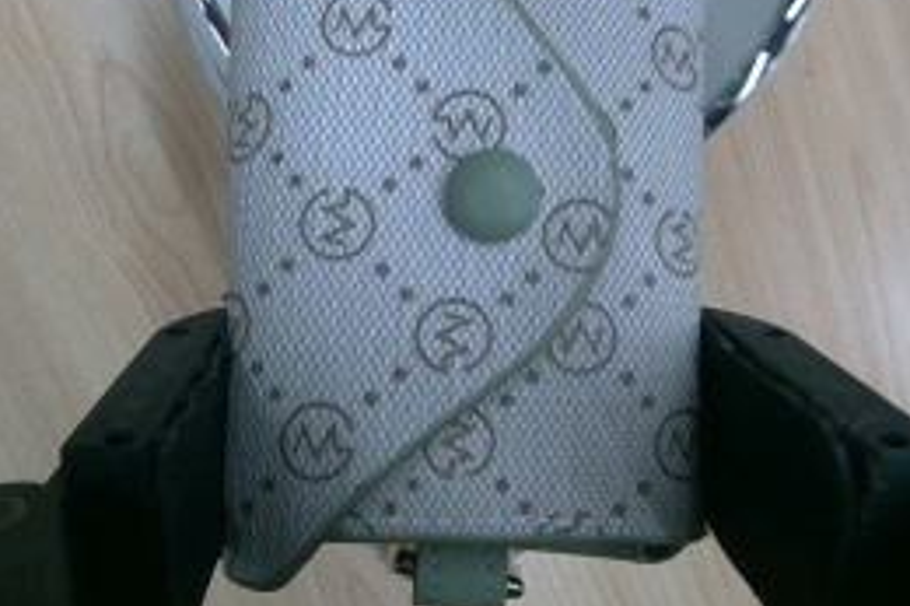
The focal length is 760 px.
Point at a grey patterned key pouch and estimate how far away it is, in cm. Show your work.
Position in the image: (467, 64)
Edges: (235, 249), (697, 253)
Apparent size = sqrt((697 - 235)**2 + (253 - 249)**2) = 462 px
True size ~ 5.0 cm
Distance from the camera = focal length * true size / apparent size = 760 * 5.0 / 462 = 8.2 cm
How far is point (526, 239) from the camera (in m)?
0.078
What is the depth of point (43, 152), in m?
0.204
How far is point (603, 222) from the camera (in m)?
0.080
